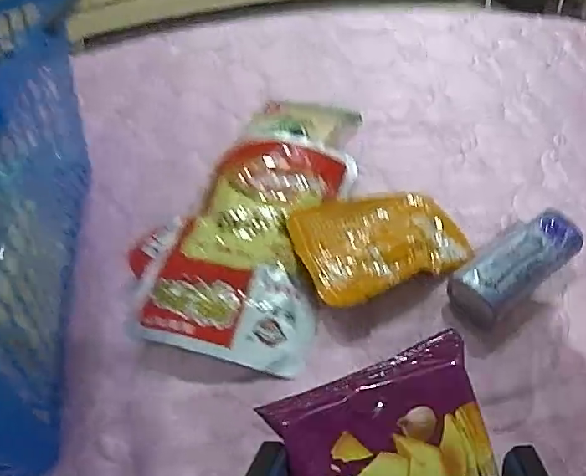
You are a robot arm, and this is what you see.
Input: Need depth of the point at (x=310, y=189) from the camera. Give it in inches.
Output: 10.8 inches
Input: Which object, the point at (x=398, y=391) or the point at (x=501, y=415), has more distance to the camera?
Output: the point at (x=501, y=415)
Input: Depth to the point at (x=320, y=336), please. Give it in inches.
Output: 9.0 inches
